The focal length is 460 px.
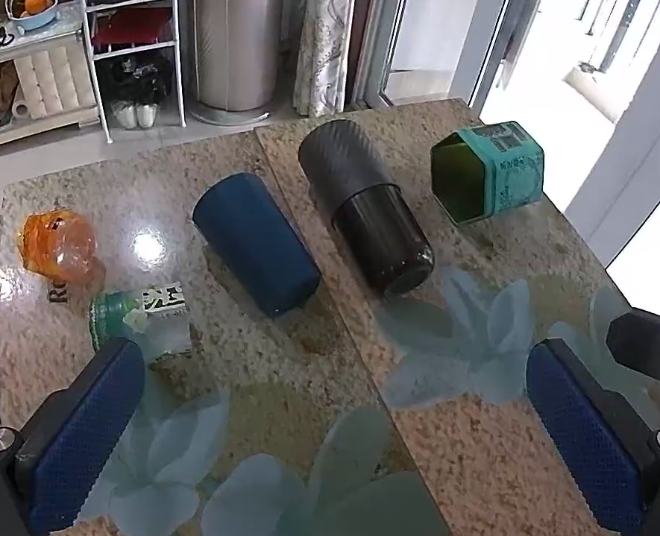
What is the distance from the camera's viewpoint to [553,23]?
1978 mm

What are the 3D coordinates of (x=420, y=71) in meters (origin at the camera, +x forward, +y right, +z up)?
(1.853, 0.398, 0.860)

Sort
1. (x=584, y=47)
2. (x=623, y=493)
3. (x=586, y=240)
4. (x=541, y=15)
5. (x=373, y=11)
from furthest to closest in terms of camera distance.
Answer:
(x=584, y=47)
(x=541, y=15)
(x=373, y=11)
(x=586, y=240)
(x=623, y=493)

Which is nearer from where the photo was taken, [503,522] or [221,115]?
[503,522]

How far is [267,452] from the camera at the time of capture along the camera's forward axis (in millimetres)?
340

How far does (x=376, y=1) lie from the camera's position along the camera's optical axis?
1475 mm

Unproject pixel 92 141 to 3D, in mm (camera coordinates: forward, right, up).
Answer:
(1557, -930, 466)

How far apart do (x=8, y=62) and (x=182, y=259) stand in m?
1.678

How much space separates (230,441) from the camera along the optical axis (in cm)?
34.1

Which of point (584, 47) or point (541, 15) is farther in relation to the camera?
point (584, 47)

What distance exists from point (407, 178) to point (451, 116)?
167 millimetres

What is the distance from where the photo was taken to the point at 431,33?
5.516 ft

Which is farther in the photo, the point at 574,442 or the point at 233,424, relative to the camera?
the point at 233,424

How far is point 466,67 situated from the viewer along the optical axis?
117.0cm

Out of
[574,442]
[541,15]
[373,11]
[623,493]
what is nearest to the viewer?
[623,493]

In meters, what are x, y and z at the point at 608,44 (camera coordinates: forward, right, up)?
(2.097, 1.653, 1.273)

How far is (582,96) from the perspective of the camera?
7.457ft

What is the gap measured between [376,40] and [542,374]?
1757mm

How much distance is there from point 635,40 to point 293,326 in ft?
8.725

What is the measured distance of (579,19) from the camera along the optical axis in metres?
2.036

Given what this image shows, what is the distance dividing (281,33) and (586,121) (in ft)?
5.513

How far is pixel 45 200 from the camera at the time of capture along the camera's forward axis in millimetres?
448

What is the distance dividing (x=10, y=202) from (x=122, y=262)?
0.603 feet
